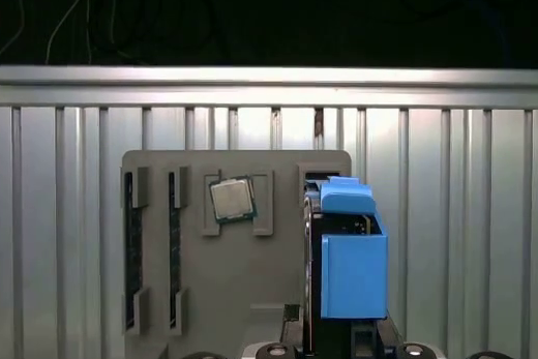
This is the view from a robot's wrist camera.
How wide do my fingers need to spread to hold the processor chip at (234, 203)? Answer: about 0.036 metres
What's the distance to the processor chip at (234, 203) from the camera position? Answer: about 0.360 metres
